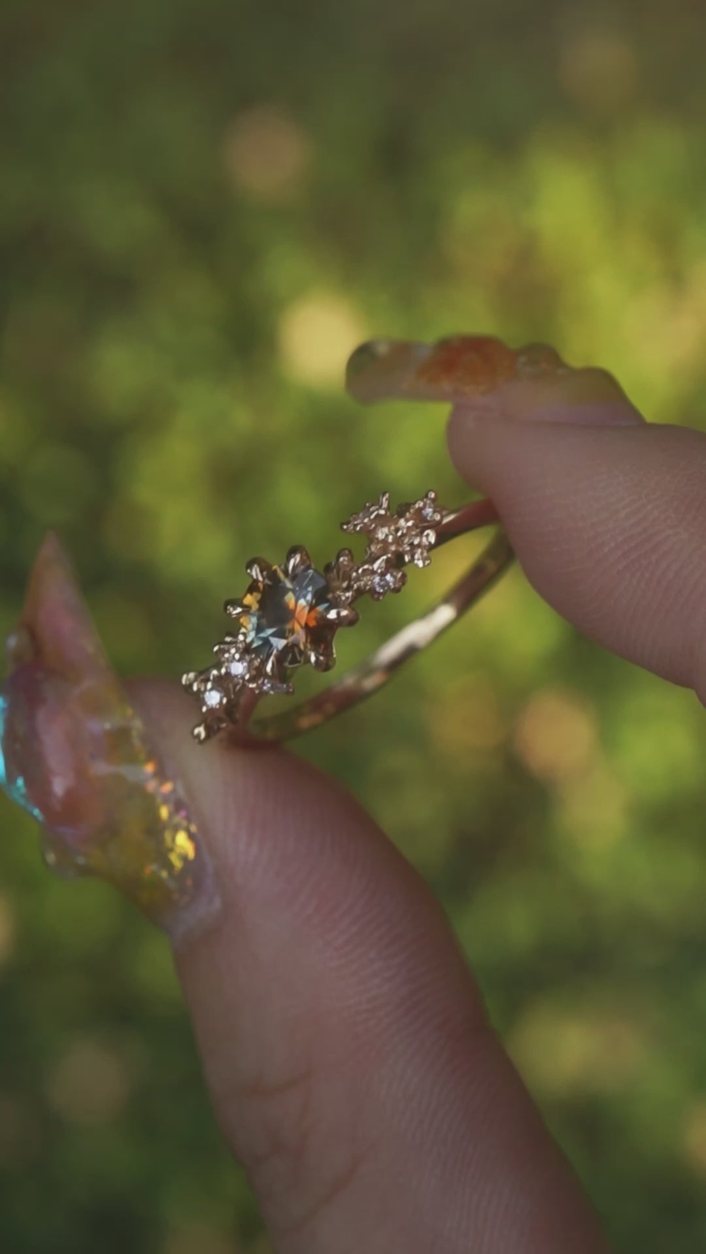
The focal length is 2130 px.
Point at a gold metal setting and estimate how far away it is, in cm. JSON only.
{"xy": [325, 607], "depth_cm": 10.9}
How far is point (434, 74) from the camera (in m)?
0.162
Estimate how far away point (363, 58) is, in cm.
16.3
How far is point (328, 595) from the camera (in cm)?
10.9
